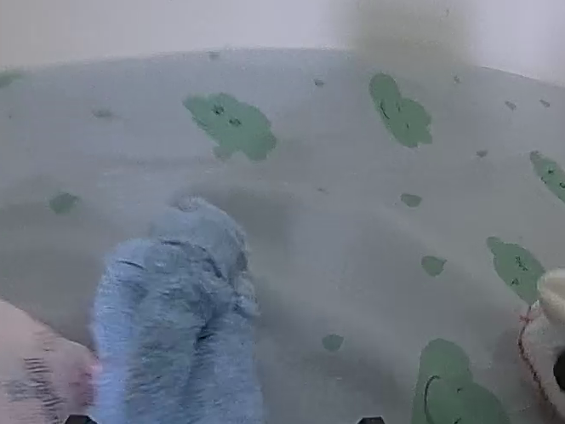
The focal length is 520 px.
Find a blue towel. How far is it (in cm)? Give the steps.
Position in the image: (179, 409)
Edge pixels: (98, 382), (253, 367)
Size in pixels = √((253 − 98)² + (382 − 367)²) = 156 px
Real size ≈ 5.1 cm
Distance = focal length × real size ÷ size in pixels = 520 × 5.1 ÷ 156 = 17.0 cm
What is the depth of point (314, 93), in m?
0.336
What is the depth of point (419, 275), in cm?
24.3
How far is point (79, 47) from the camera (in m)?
0.322
